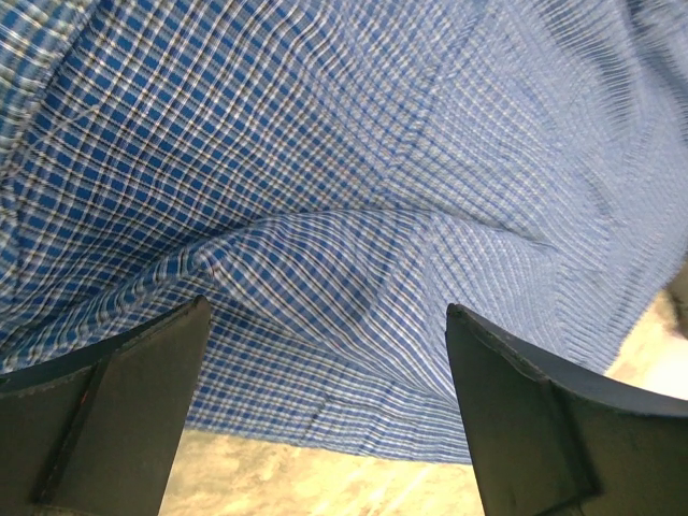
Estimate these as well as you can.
Question: What's the distance to pixel (569, 94) from the camera position? Use mm. Digits only.
Answer: 297

Question: How far apart, point to point, are pixel (203, 420) and pixel (569, 94)? Use mm. Digits only.
Answer: 318

Question: From the camera, how far is pixel (377, 81)? Use mm. Digits only.
Answer: 209

Question: How far is pixel (316, 255) to pixel (377, 81)? Use mm. Digits only.
Answer: 94

Question: How far away from the viewer does pixel (552, 37) sit? Use mm. Digits only.
Answer: 267

Question: So how far away from us is pixel (203, 420) in this picture? Use mm. Digits only.
Answer: 211

